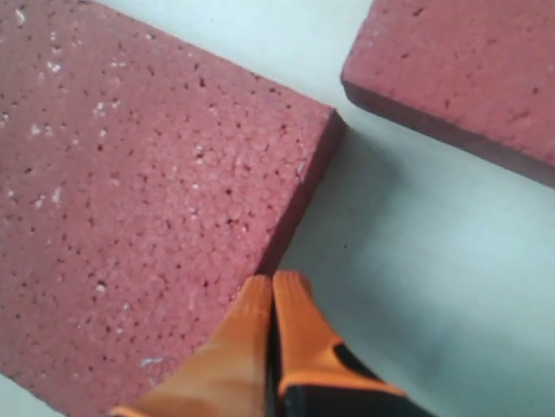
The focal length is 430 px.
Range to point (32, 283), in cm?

Point (32, 283) sits about 13.4 cm away.

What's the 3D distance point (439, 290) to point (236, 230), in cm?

Estimated: 7.8 cm.

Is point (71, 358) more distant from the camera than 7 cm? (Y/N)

Y

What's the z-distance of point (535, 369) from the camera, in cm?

Roughly 14.6 cm.

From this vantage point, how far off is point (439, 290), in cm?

15.0 cm from the camera.

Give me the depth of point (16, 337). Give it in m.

Around 0.136 m.

